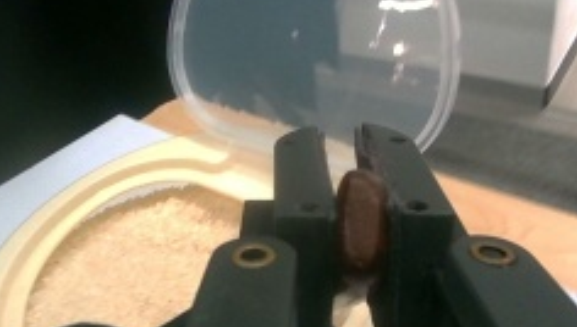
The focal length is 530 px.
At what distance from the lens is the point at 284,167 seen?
0.096m

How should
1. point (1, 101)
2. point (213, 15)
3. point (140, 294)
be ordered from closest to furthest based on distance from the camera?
point (140, 294) < point (213, 15) < point (1, 101)

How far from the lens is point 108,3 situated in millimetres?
1394

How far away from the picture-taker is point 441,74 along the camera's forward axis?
206mm

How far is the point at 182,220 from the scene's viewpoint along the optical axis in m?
0.275

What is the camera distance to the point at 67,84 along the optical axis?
137.3 centimetres

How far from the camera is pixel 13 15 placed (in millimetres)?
1217

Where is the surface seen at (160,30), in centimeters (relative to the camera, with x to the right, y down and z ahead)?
(-37.8, -39.4, 155.3)

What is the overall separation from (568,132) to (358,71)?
64.70 inches

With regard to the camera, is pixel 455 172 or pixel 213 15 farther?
pixel 455 172

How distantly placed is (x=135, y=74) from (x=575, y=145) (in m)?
1.324

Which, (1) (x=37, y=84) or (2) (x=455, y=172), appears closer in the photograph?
(1) (x=37, y=84)

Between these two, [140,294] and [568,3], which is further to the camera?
[568,3]

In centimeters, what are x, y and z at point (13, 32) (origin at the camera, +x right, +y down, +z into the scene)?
(-64.3, -30.7, 122.9)

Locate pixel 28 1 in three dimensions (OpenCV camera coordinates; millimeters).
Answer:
(-612, -382, 1231)

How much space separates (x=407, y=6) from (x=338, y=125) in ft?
0.208

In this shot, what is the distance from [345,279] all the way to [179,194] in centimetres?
21.3

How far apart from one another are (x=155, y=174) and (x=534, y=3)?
1.705 metres

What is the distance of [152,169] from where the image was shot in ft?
0.957

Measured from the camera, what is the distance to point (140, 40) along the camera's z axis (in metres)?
1.506

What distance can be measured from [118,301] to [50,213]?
0.068 meters

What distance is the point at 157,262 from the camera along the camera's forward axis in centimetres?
25.2

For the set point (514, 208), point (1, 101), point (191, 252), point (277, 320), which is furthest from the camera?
point (1, 101)
